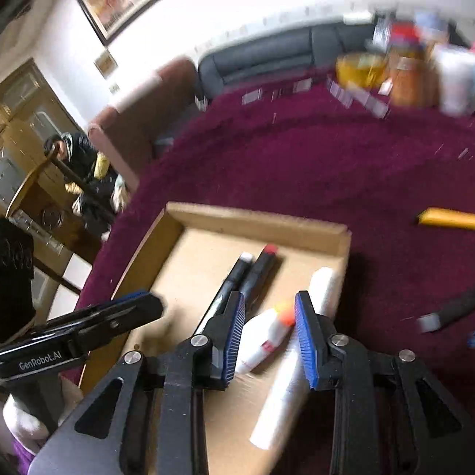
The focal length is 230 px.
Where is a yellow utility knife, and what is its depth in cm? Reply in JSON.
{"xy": [459, 219], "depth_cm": 14.5}
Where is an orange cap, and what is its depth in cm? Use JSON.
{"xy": [285, 313], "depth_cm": 14.8}
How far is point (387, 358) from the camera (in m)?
0.067
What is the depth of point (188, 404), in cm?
4.7
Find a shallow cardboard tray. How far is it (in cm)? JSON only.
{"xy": [254, 219], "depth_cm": 18.4}
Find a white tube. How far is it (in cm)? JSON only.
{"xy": [282, 393], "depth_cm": 12.2}
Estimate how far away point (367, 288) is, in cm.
15.7
